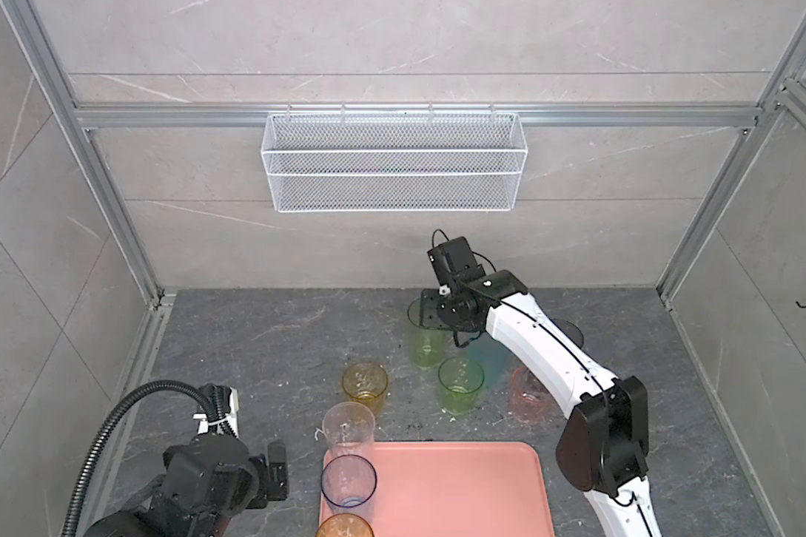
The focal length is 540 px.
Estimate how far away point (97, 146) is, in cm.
100.0
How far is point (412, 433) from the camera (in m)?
1.003
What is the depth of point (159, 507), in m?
0.493
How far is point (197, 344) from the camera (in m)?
1.139
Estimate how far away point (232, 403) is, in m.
0.614
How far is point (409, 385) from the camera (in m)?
1.071
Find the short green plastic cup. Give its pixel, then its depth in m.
(459, 381), 1.058 m
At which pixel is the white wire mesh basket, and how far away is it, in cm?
(322, 171), 96.0 cm
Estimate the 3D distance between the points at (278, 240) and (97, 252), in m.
0.355
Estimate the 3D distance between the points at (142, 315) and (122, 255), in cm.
16.6
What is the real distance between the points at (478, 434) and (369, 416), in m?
0.247
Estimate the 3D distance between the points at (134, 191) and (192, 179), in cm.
12.6
